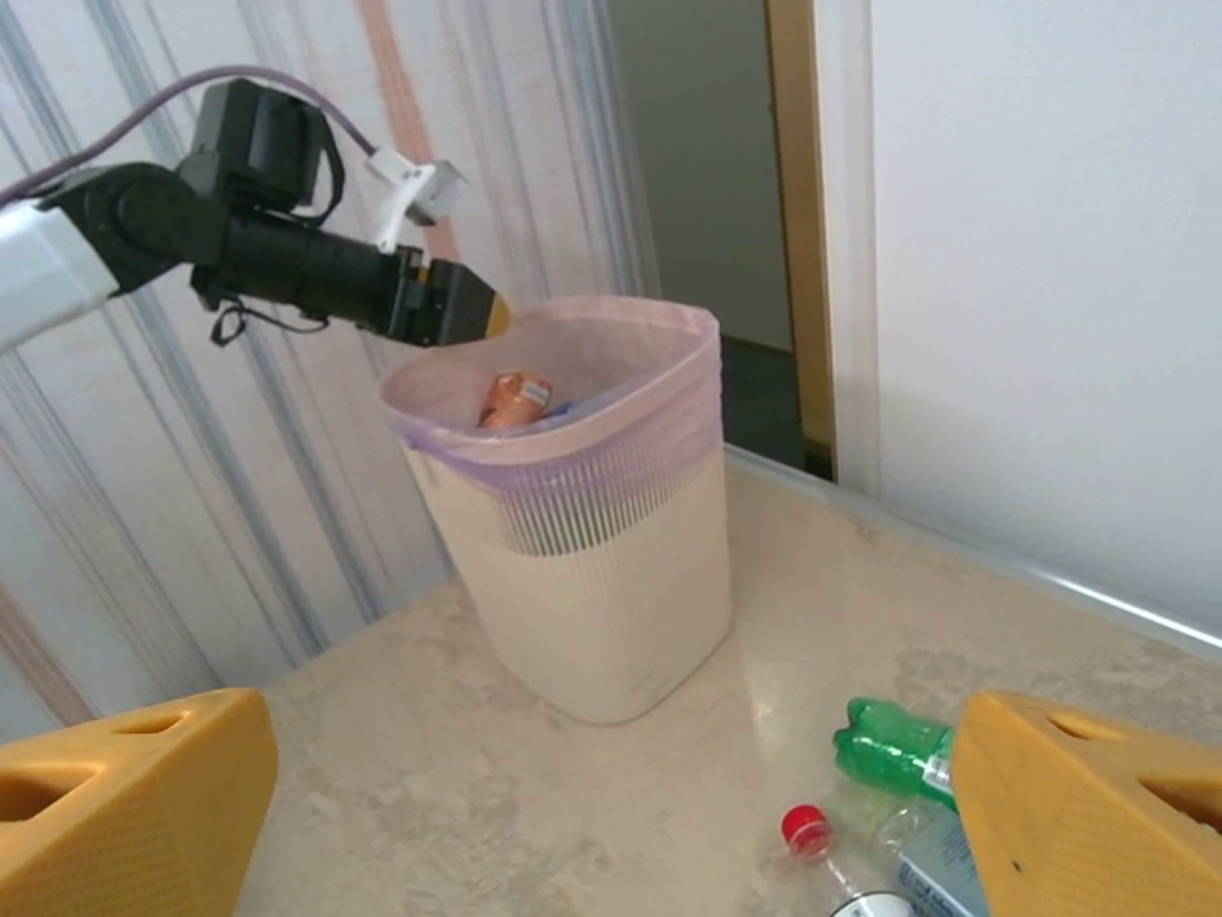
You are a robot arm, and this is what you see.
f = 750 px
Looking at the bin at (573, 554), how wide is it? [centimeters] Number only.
25.2
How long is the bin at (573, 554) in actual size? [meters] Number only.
0.375
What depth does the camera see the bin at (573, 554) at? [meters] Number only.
0.560
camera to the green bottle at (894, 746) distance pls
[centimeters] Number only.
52.1
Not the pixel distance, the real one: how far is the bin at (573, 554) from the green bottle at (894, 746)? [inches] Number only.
10.3
